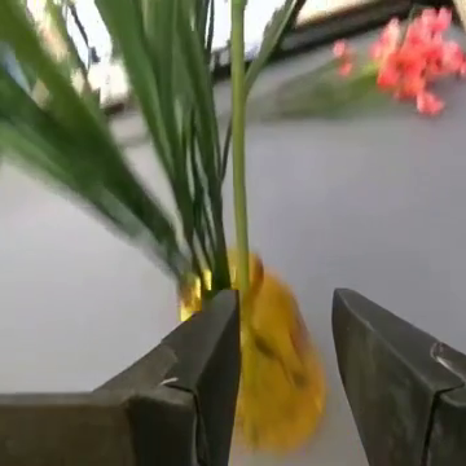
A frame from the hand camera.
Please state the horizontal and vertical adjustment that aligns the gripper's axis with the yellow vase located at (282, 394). 0.2 in to the right, 3.1 in down
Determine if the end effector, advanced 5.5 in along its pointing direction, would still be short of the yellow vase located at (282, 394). no
